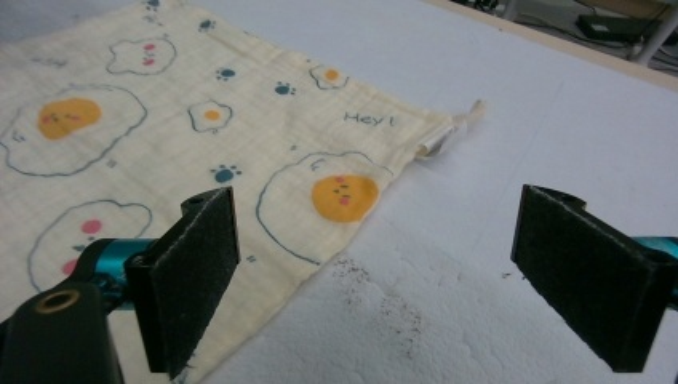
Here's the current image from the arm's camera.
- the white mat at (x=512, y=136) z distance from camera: 23.0 cm
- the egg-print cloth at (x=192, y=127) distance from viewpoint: 21.9 cm
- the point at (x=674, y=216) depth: 19.5 cm
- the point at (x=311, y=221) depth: 17.9 cm
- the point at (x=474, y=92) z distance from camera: 26.0 cm
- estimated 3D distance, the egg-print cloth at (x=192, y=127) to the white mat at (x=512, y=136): 20.8 cm
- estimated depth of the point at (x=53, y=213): 17.4 cm
